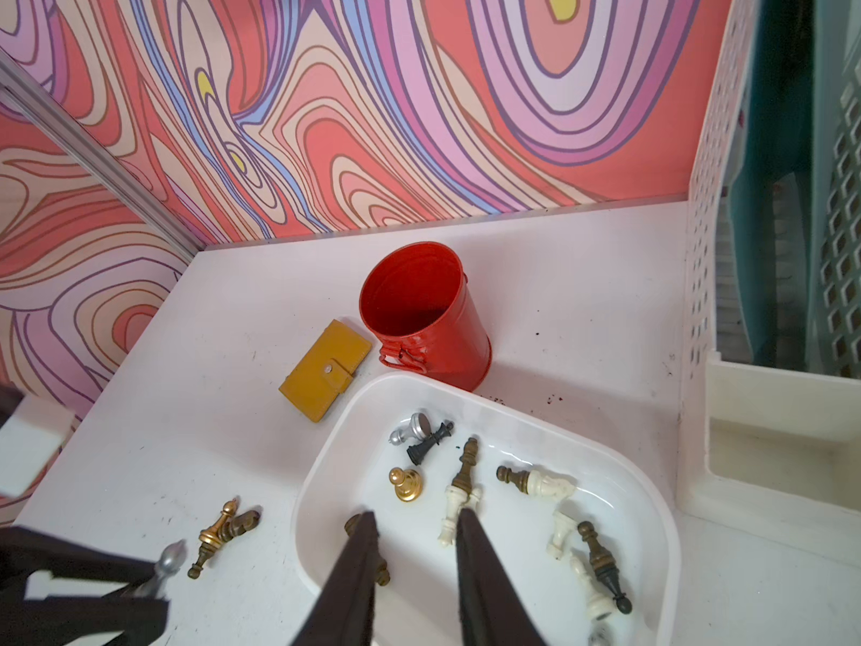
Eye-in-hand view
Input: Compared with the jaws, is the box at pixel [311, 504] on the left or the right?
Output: left
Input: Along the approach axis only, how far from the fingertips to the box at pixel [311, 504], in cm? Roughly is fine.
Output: 15
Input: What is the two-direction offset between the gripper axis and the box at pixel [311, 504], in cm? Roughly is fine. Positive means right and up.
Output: -9, -18
